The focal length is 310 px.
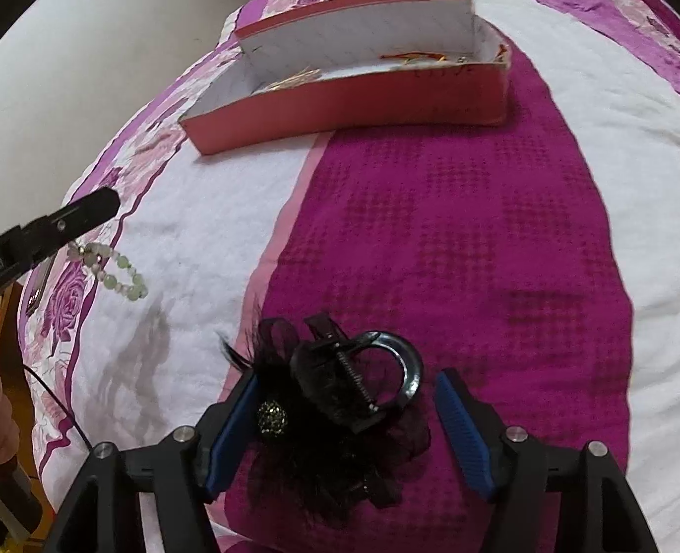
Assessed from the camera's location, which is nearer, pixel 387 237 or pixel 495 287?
pixel 495 287

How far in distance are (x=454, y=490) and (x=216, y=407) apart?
0.09m

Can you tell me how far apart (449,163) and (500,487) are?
6.47 inches

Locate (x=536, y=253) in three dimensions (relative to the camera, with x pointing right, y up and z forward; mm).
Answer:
(89, 12, 117)

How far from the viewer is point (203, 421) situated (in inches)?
3.04

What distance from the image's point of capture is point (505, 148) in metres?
0.16

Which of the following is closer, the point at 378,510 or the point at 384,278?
the point at 378,510

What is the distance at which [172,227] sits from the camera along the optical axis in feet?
0.70

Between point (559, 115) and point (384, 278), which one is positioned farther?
point (559, 115)

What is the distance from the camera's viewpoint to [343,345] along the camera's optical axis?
101mm

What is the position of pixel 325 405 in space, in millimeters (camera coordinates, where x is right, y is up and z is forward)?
(-5, -40, 89)

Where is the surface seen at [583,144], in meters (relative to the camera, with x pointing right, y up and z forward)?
(0.161, 0.092, 0.141)

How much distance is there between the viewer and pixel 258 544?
0.302 feet

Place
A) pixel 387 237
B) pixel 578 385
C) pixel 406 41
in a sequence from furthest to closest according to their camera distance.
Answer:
pixel 406 41 → pixel 387 237 → pixel 578 385

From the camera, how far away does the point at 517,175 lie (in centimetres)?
14.3

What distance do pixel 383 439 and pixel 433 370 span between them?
0.03 metres

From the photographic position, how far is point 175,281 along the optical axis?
180 millimetres

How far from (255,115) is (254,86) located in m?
0.17

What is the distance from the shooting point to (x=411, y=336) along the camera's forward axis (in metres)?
0.12

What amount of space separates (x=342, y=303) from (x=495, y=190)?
0.10 meters

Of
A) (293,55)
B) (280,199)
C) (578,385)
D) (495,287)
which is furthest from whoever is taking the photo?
(293,55)

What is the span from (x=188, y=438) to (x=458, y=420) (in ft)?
0.26

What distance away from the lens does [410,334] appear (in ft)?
0.39
